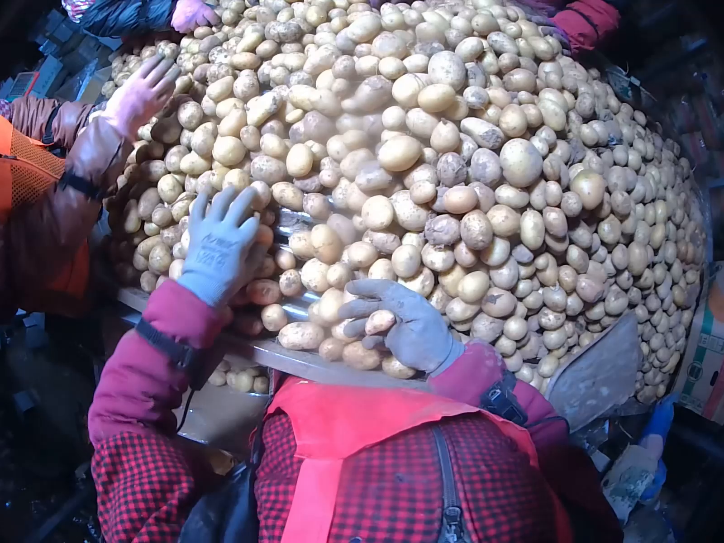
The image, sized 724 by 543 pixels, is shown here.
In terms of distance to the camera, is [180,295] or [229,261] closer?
[180,295]

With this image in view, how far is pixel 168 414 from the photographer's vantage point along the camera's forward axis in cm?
23.2

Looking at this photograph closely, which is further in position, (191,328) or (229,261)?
(229,261)

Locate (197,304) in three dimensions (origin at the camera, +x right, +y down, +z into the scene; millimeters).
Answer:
(-177, 35, 262)

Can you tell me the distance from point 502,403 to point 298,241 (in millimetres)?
343

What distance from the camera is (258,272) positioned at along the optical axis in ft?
1.250

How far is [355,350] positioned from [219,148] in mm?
364

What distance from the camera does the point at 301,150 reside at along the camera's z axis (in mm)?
371

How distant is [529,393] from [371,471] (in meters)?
0.262

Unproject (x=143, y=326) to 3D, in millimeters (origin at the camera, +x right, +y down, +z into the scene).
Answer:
(-247, 62, 240)

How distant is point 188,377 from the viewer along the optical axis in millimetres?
273

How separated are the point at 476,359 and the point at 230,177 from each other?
1.335 feet

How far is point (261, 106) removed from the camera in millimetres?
357

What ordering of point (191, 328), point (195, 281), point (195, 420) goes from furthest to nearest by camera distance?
point (195, 420), point (195, 281), point (191, 328)

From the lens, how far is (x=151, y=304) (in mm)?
243

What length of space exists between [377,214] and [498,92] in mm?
238

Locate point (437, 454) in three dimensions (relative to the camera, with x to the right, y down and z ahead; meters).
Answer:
(0.053, 0.126, 0.157)

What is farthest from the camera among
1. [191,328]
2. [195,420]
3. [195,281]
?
[195,420]

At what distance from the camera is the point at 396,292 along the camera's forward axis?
0.310m

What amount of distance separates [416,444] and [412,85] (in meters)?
0.382

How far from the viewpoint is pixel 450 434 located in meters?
0.186

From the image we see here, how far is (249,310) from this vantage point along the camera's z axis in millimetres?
421
